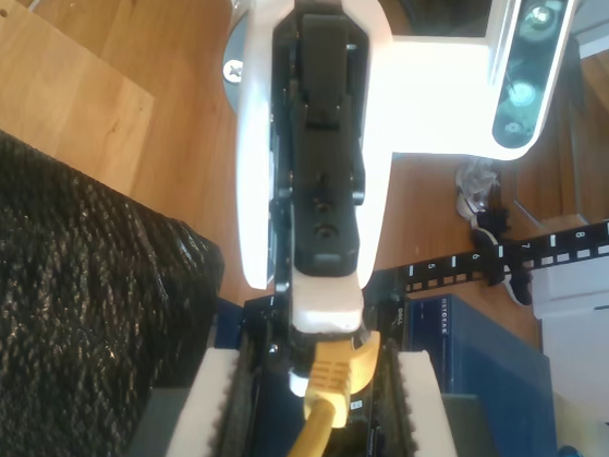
The point at (13, 446) has a depth from the camera of forty-nine centimetres.
Looking through the camera, the point at (1, 290) is about forty-nine centimetres away.
Checking the point at (401, 256) against the point at (527, 194), the farther from the camera turns out to be the point at (527, 194).
The z-distance from the camera to the point at (484, 277) is fifty-seven centimetres.
The point at (484, 277) and the point at (565, 236) are eight centimetres apart.
